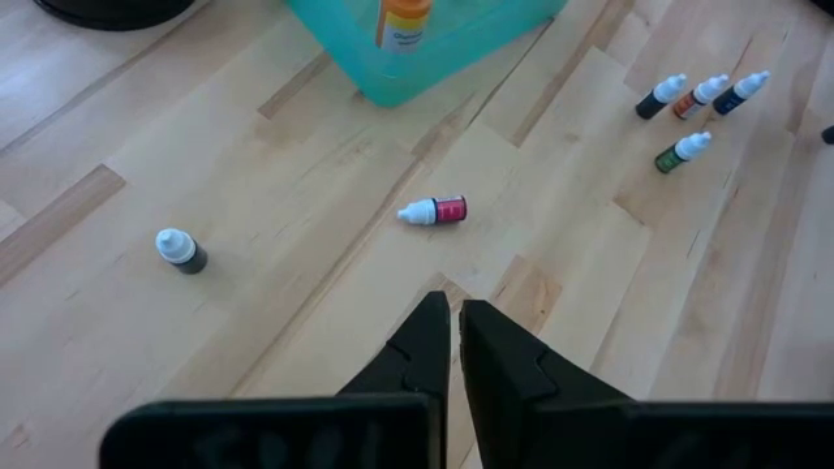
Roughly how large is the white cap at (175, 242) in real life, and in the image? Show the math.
Actual size ≈ 2.0 cm
Opposite edges: (175, 228), (175, 262)
Size in the image = 262 − 228 = 34 px
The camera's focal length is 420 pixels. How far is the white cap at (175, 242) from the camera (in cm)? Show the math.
Depth = focal length × actual size ÷ size in the image = 420 × 2.0 ÷ 34 = 24.7 cm
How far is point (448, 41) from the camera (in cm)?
31.3
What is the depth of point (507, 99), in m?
0.36
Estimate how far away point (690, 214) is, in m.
0.36
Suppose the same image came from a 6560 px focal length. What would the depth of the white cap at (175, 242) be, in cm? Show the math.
Depth = focal length × actual size ÷ size in the image = 6560 × 2.0 ÷ 34 = 385.9 cm
